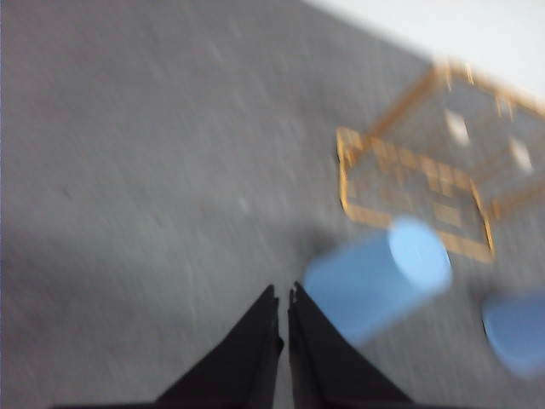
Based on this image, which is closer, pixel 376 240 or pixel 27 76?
pixel 376 240

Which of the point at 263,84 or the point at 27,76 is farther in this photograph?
the point at 263,84

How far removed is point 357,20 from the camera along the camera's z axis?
0.706 m

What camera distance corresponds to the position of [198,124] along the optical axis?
1.368 feet

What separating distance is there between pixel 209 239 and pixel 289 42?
1.196 feet

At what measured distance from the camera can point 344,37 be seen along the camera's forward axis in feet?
2.182

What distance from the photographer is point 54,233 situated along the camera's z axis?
296 mm

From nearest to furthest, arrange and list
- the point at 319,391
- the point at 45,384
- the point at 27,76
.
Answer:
the point at 319,391, the point at 45,384, the point at 27,76

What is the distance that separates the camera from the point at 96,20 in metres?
0.434

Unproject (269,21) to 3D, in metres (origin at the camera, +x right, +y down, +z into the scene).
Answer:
(-0.021, -0.275, 0.587)

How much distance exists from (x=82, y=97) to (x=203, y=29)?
0.206 m

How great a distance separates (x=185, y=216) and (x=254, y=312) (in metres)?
0.261

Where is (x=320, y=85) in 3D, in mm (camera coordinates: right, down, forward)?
(53, -169, 555)

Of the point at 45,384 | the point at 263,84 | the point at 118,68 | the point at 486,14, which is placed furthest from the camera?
the point at 486,14

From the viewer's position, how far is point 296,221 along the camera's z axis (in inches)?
15.92

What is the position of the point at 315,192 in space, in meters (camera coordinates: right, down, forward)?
(0.036, -0.012, 0.437)

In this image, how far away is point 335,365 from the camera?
3.15 inches

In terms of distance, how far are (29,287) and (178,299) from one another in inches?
4.02

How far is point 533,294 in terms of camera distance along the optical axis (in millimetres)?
427

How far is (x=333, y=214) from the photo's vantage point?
0.432 metres

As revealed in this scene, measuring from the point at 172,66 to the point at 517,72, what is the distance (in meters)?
0.693

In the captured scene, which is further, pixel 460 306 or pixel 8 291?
pixel 460 306

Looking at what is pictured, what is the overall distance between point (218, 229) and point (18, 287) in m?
0.156
